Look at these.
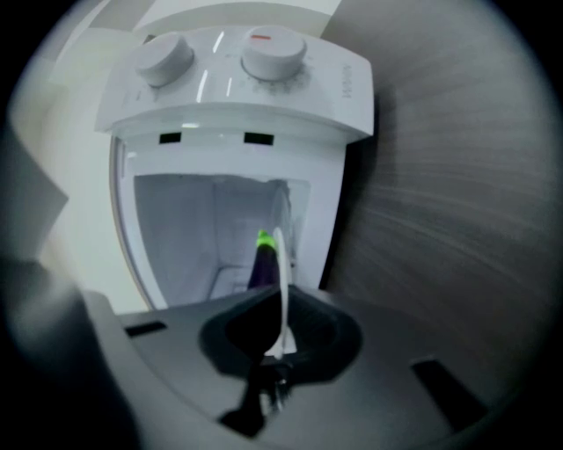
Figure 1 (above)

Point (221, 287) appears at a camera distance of thirty-two centimetres.
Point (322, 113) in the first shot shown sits seven centimetres from the camera.
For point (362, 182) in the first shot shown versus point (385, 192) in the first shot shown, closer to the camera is point (385, 192) in the first shot shown.
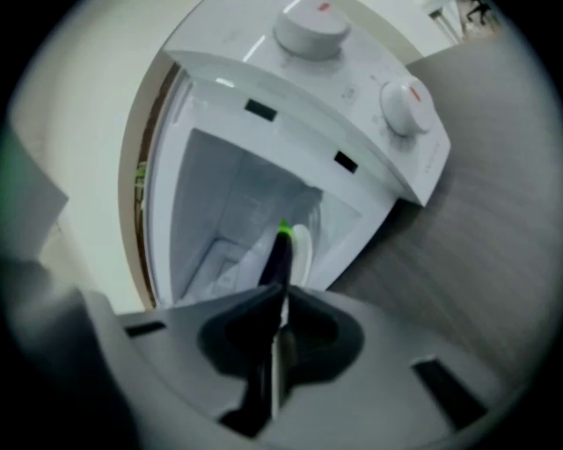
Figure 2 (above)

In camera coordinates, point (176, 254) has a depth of fourteen centimetres.
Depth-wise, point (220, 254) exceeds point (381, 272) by twenty-three centimetres.
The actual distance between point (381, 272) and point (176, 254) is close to twenty-four centimetres.
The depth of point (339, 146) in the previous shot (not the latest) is eleven centimetres.
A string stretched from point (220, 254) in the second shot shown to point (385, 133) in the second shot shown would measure forty-one centimetres.
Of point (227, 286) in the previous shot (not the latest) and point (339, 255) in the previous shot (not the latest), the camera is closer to point (339, 255) in the previous shot (not the latest).
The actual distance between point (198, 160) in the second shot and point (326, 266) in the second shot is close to eighteen centimetres.
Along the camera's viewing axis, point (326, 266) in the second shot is fifteen centimetres out.
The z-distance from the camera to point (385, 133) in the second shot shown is six centimetres.
